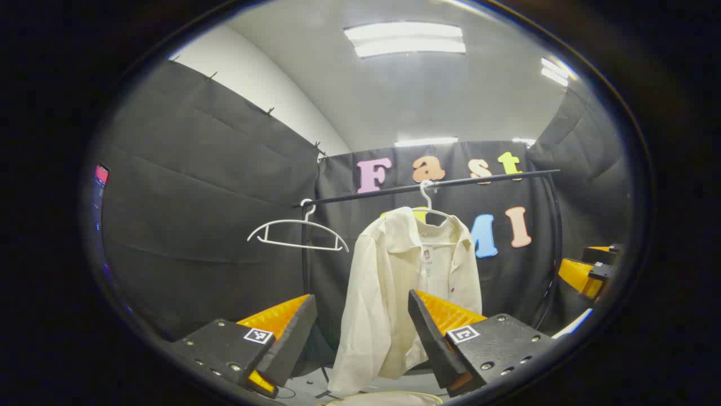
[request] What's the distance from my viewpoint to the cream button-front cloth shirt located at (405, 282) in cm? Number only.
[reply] 42.6
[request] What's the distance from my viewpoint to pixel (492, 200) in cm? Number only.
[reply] 98.1
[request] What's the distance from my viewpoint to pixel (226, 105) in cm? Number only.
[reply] 77.2
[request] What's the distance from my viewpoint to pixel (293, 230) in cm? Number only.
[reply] 123.1
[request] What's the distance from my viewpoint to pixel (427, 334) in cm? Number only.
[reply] 8.2
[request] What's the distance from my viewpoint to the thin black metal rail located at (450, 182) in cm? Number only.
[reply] 51.9
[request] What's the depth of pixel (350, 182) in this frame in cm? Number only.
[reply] 156.8
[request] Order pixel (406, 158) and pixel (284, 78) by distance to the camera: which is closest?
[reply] pixel (406, 158)
